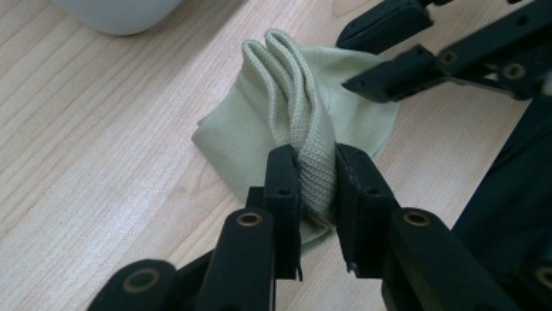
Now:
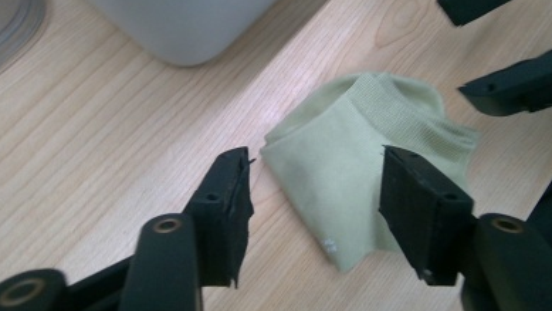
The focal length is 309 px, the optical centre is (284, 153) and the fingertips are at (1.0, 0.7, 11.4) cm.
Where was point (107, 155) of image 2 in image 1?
[32, 138]
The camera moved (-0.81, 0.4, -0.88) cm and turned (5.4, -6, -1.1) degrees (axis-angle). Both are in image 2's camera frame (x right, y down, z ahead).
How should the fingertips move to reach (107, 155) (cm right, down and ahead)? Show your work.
In image 1: (32, 138)
Lens distortion: small
Without the rotation = (32, 138) rotated by (-5.4, 6, 1.1) degrees = (82, 163)
Parallax in x = 82 - 107 = -25 px
Pixels from centre = 82 - 284 = -202 px
Depth = (focal length * move right - pixels from centre * move ahead) / parallax = (309 * (-0.81) - (-202) * (-0.88)) / (-25) = (-250.29 - 177.76) / (-25) = -428.05 / (-25) = 17.1 cm
Right of the camera = (x - centre x) * depth / focal length = (107 - 284) * 17.1 / 309 = -9.8 cm
Down from the camera = (y - centre y) * depth / focal length = (155 - 153) * 17.1 / 309 = 0.1 cm
Offset = (right, down, depth) - fingertips = (-9.8, 0.1, 17.1) - (1.0, 0.7, 11.4) = (-10.8, -0.6, 5.7) cm
Would closing now pinch that exact spot? no
